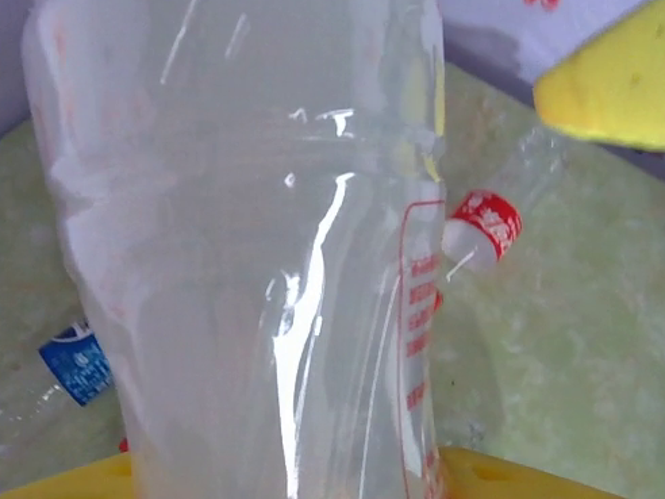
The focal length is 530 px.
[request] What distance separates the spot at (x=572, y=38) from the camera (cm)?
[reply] 61.3 centimeters
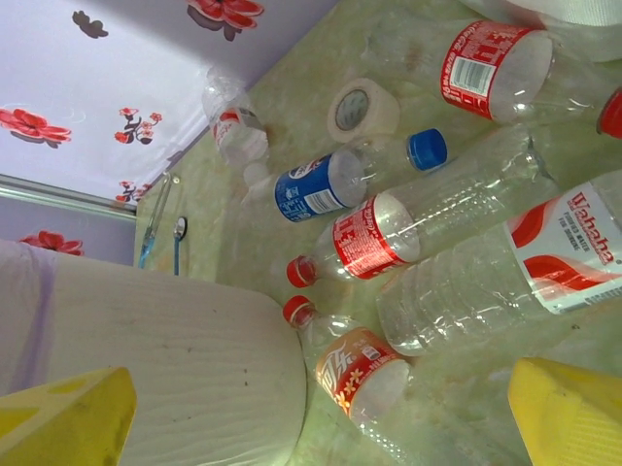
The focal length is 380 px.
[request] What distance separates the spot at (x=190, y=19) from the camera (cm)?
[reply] 50.4 centimeters
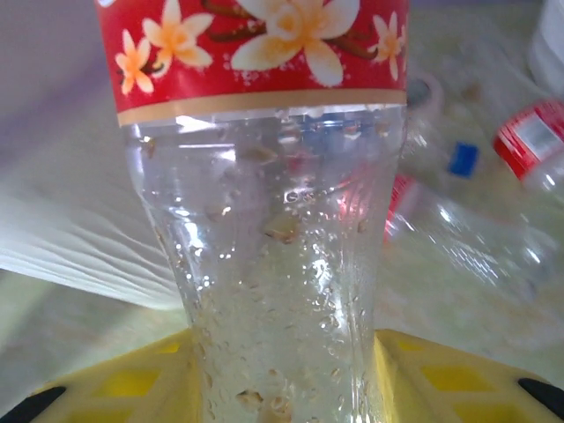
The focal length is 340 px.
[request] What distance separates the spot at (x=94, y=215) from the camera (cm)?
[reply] 20.5 centimeters
